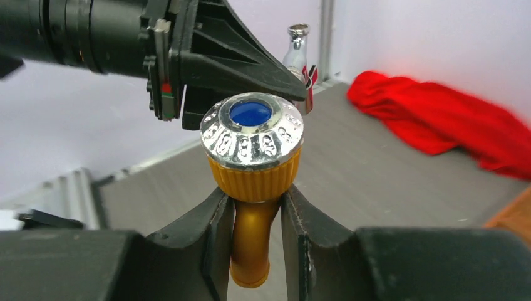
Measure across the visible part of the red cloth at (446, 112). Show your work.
Physical size: about 13.4 cm
Edges: (432, 154), (454, 89)
Size in pixels = sqrt((454 - 432)^2 + (154 - 89)^2) = 69 px
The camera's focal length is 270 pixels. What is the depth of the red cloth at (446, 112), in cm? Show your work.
Distance = focal length * physical size / size in pixels = 270 * 13.4 / 69 = 52.4 cm
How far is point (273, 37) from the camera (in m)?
0.718
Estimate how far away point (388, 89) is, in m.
0.614
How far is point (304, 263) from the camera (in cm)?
6.0
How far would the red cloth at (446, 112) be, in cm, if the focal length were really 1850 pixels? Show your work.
Distance = focal length * physical size / size in pixels = 1850 * 13.4 / 69 = 359.3 cm
